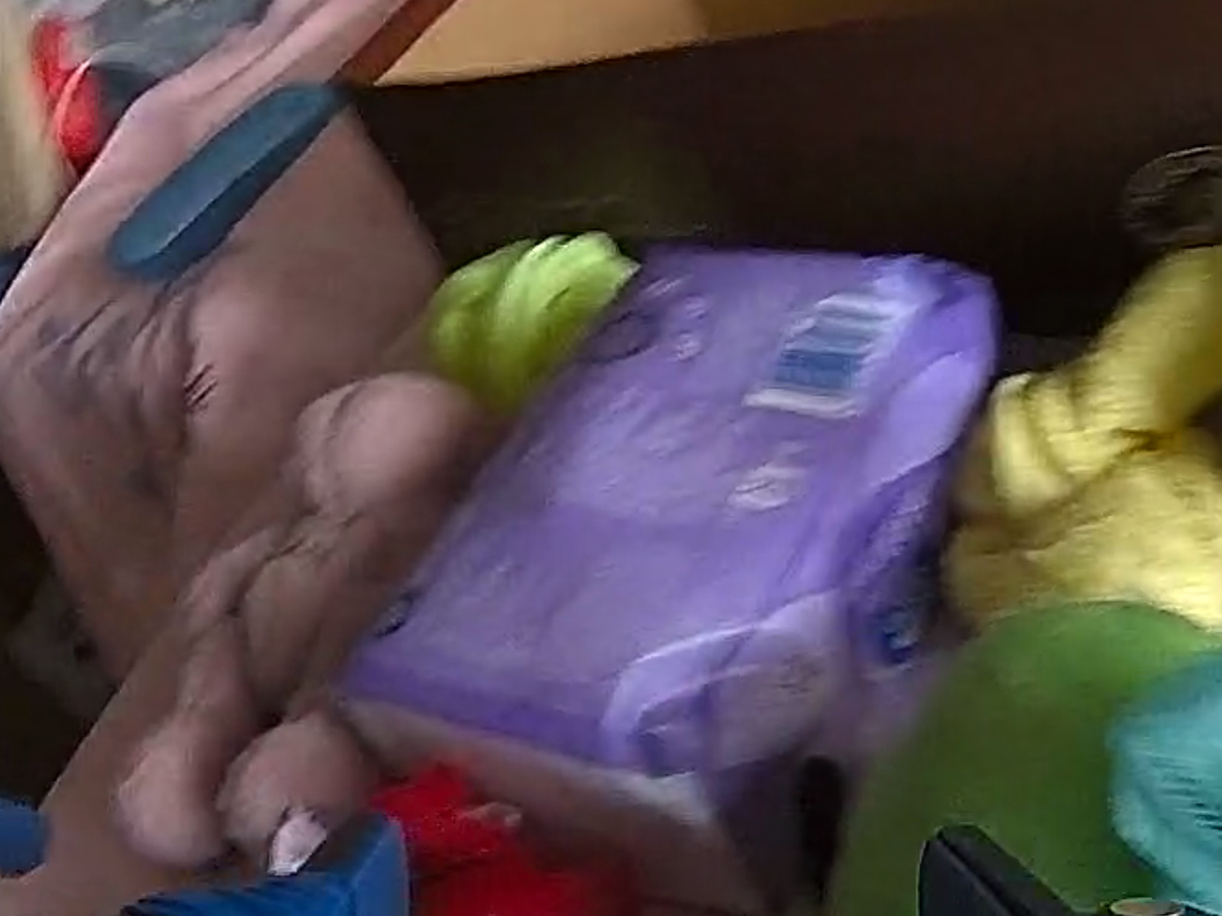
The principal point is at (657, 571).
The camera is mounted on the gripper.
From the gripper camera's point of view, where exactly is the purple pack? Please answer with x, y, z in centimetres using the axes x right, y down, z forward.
(-0.1, 1.8, 26.3)

